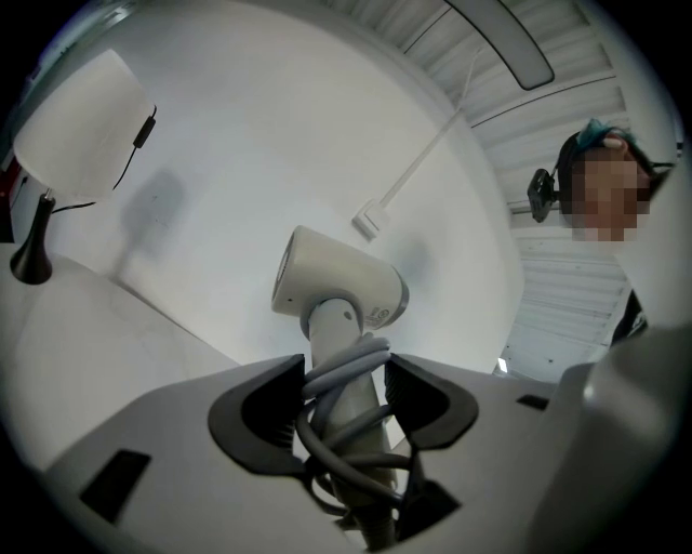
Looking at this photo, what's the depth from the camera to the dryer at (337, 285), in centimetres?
12.2 centimetres
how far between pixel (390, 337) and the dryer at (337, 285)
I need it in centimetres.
52.5 centimetres
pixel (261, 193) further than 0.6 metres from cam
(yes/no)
no
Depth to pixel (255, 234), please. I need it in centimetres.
38.4 centimetres
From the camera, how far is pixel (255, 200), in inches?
14.8 inches
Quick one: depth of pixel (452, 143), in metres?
0.659 metres
